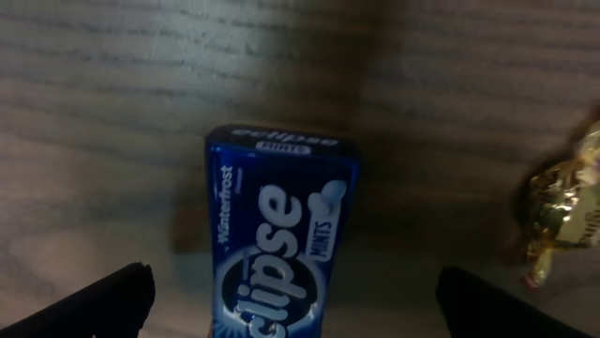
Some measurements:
[request] State whether the fingertips appear to the right or left of the gold-wrapped candy at pixel (562, 201) in the image.
[reply] Left
[request] To get the blue mint pack at pixel (279, 236) over to the gold-wrapped candy at pixel (562, 201), would it have to go right or left in the image?
[reply] Right
[request] Should the gripper go down or up in the frame to widen its gap from the blue mint pack at pixel (279, 236)?
[reply] Down
